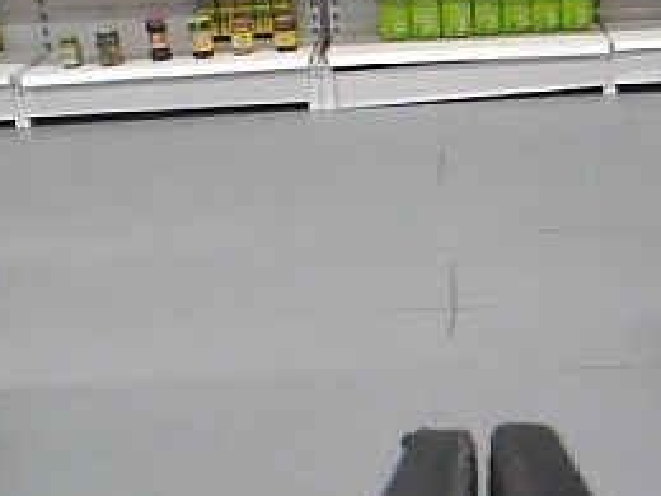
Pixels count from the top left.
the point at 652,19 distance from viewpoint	4.19 meters.
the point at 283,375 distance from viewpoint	2.33 meters.
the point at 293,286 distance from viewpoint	2.72 meters.
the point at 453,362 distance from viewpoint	2.32 meters.
